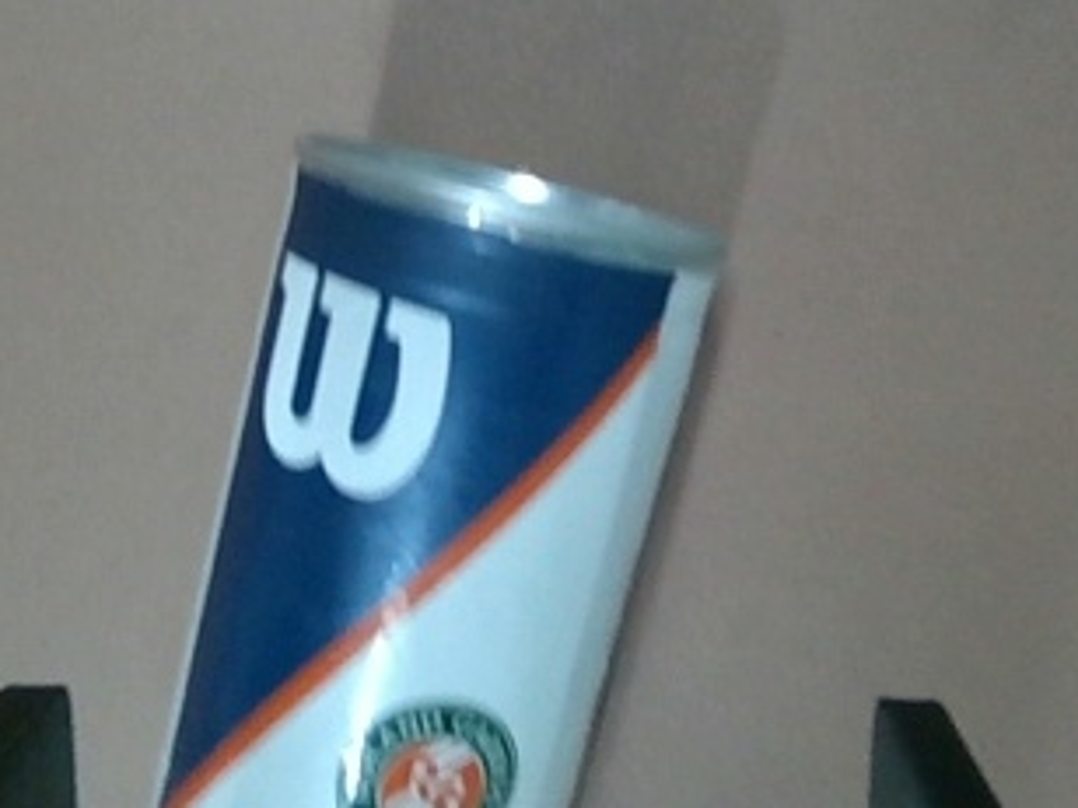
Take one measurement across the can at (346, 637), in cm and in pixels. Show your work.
Physical span ≈ 6.8 cm
Opposite edges: (201, 604), (601, 695)
Span in pixels = √((601 - 201)² + (695 - 604)²) = 410 px
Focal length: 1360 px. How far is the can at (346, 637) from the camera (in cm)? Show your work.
Depth = focal length · physical span / span in pixels = 1360 · 6.8 / 410 = 22.6 cm
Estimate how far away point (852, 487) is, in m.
0.275
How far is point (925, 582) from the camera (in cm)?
27.6
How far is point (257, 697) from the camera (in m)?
0.215
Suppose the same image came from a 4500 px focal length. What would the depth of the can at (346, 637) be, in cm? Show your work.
Depth = focal length · physical span / span in pixels = 4500 · 6.8 / 410 = 74.6 cm
